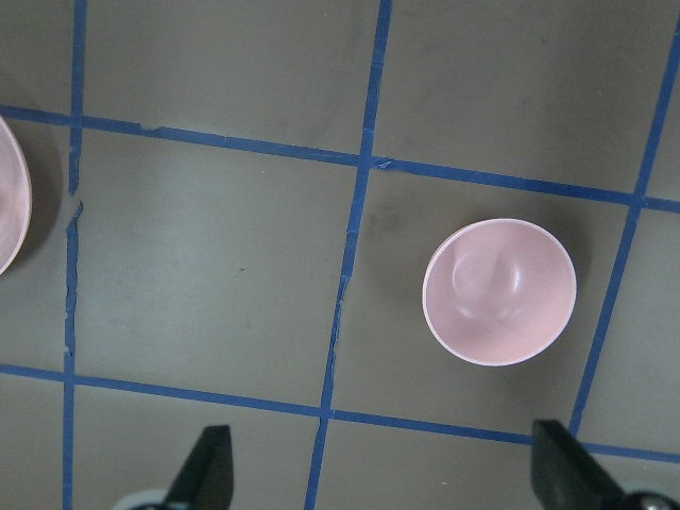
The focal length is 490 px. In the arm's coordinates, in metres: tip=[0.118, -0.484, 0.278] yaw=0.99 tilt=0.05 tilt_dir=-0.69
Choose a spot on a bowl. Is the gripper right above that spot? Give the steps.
Bowl: at (500, 292)
Spot straight below the gripper: (359, 272)
Gap right in the picture ≈ 0.125 m
Gap up in the picture ≈ -0.021 m
Picture right, in the arm's axes = (cos(yaw), sin(yaw)) = (cos(0.99), sin(0.99)) = (0.549, 0.836)
Picture up, in the arm's axes = (-sin(yaw), cos(yaw)) = (-0.836, 0.549)
Move = gap right × picture right + gap up × picture up = 0.125 × (0.549, 0.836) + (-0.021) × (-0.836, 0.549) = (0.086, 0.093) m
Target = tip + move = (0.118, -0.484) + (0.086, 0.093) = (0.204, -0.391) m
Length of the move = √(0.086² + 0.093²) = 0.127 m
Lined up (within 0.02 m)? 0.127 ≥ 0.02, so no
